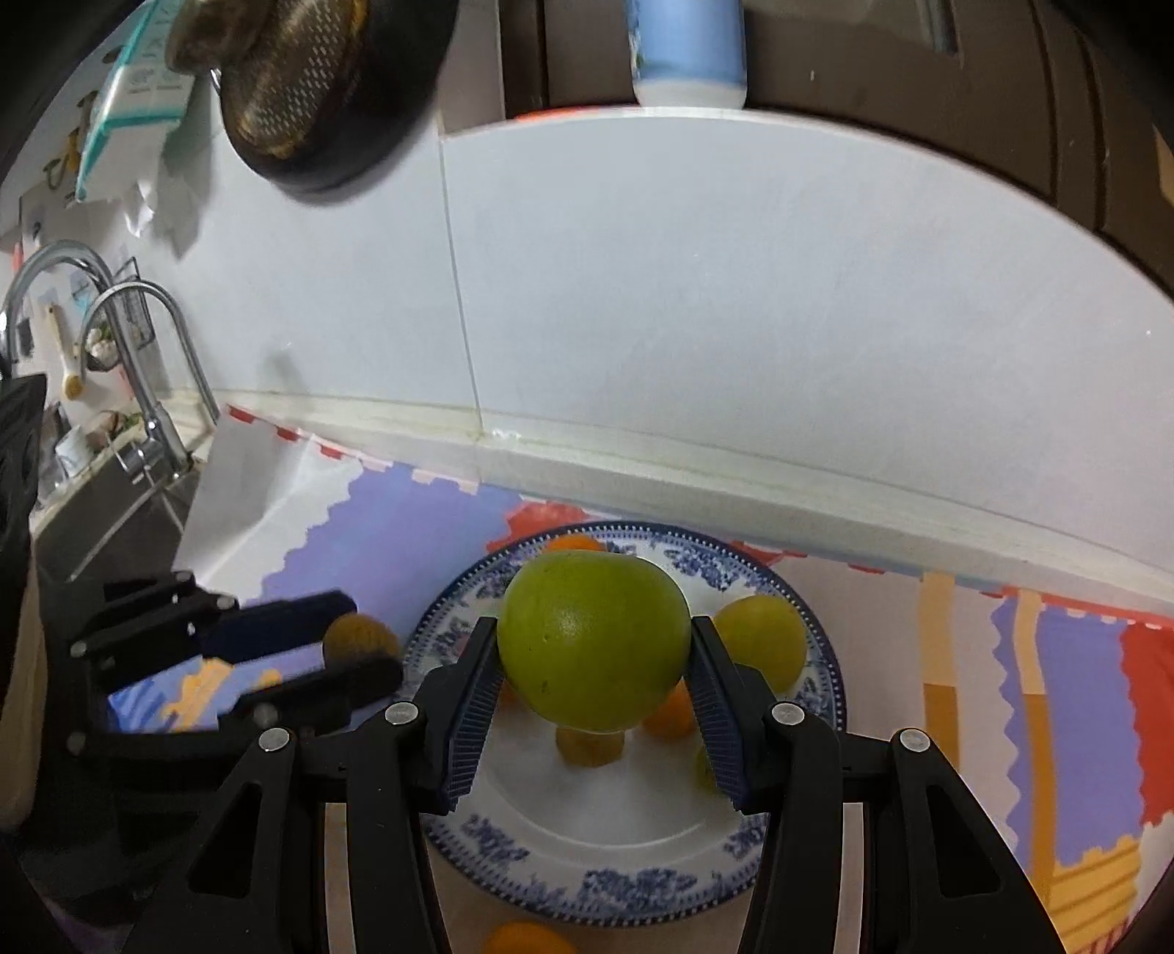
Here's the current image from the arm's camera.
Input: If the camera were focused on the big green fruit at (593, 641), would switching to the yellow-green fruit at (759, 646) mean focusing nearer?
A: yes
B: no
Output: B: no
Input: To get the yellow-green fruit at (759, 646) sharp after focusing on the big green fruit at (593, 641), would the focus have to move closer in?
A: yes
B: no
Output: B: no
